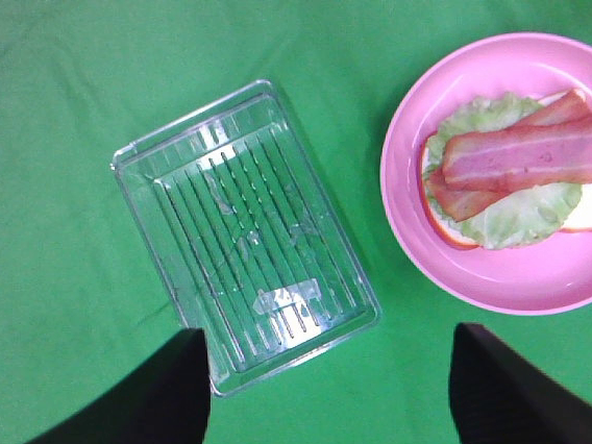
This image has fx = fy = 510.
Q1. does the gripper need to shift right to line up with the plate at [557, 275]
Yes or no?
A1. yes

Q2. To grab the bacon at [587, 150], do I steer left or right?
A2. right

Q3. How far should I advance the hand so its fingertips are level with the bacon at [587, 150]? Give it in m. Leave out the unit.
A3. 0.269

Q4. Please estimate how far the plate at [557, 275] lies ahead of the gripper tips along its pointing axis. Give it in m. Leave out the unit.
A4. 0.256

